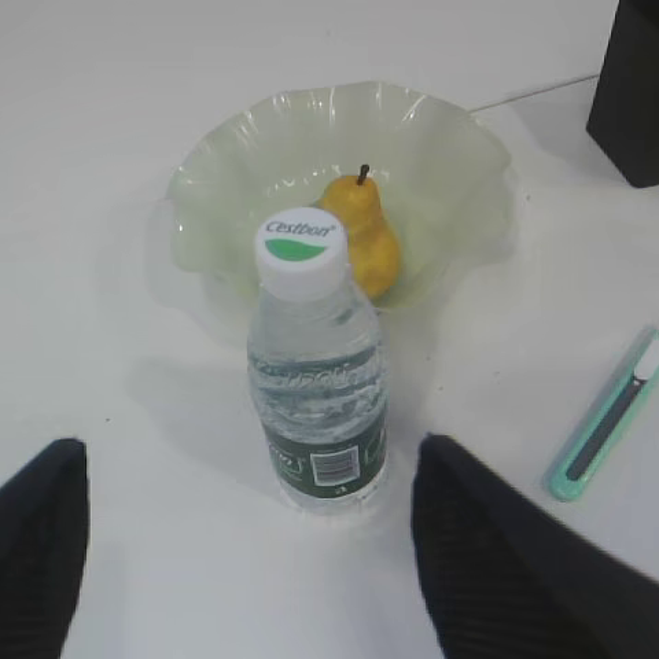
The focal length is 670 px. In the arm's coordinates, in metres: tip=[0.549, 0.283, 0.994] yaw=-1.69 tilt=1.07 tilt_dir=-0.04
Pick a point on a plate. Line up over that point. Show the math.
Plate: at (456, 153)
Where the gripper would land: below the image
Error right in the image ≈ 0.117 m
Error up in the image ≈ 0.317 m
Image right, in the arm's axes = (cos(yaw), sin(yaw)) = (cos(-1.69), sin(-1.69)) = (-0.119, -0.993)
Image up, in the arm's axes = (-sin(yaw), cos(yaw)) = (0.993, -0.119)
Move = error right * image right + error up * image up = 0.117 * (-0.119, -0.993) + 0.317 * (0.993, -0.119) = (0.301, -0.154) m
Goal = tip + move = (0.549, 0.283) + (0.301, -0.154) = (0.850, 0.129) m
Distance to move = sqrt(0.301^2 + (-0.154)^2) = 0.338 m
Lined up before moving (within 0.02 m)? 0.338 >= 0.02, so no
